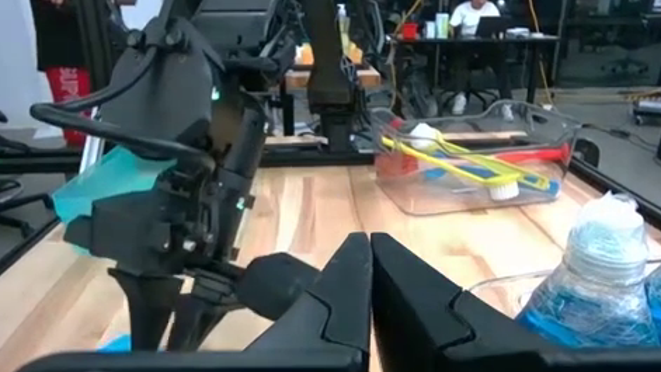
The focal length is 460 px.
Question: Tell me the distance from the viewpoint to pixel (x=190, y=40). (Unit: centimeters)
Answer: 26.0 cm

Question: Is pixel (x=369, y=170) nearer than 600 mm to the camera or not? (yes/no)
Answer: no

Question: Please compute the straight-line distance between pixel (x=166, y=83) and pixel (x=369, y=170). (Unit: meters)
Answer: 0.508 m

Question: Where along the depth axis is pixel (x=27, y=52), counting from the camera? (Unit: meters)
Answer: 3.614 m

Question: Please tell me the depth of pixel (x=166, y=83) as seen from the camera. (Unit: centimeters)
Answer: 25.4 cm

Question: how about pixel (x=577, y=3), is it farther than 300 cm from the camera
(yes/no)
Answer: yes

